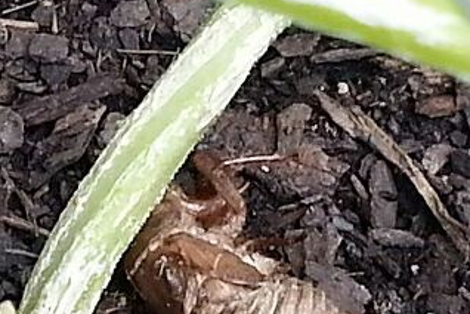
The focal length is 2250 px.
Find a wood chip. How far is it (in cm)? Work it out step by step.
Location: (398, 160)
Edge pixels: (319, 92), (469, 248)
Span in pixels = √((469 − 319)² + (248 − 92)²) = 216 px
Physical span ≈ 2.3 cm
Distance from the camera = focal length × physical span ÷ span in pixels = 2250 × 2.3 ÷ 216 = 24.0 cm
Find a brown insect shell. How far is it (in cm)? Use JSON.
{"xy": [231, 291], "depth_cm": 22.8}
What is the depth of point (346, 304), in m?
0.232
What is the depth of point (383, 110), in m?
0.241
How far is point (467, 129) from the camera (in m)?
0.240
